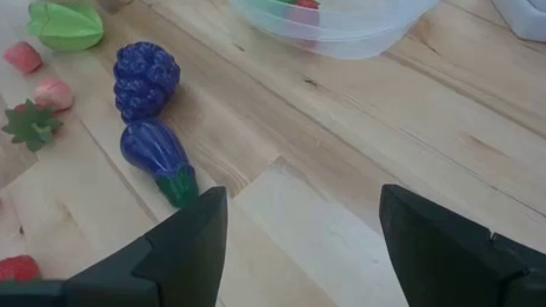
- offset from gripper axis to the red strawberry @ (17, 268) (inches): 6.4 left, 3.9 down
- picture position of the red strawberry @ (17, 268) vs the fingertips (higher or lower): lower
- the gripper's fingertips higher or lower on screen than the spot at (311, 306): higher
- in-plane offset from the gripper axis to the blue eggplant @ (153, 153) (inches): 3.3 left, 1.7 down
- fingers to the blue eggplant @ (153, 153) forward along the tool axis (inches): 5.2
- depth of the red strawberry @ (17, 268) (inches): 9.0
